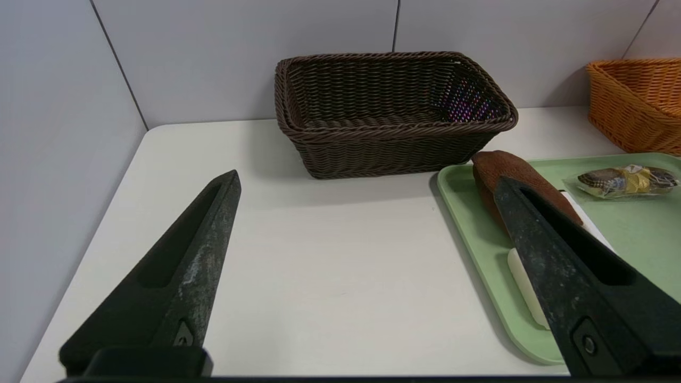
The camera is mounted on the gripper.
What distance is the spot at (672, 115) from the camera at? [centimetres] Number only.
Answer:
44.8
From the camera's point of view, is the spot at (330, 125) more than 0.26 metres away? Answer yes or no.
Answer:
yes
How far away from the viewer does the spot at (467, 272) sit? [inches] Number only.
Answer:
14.6
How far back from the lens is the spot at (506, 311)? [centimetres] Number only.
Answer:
33.5
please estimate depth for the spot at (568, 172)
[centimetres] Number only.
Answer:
49.1
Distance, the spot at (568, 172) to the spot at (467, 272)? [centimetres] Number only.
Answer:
25.6
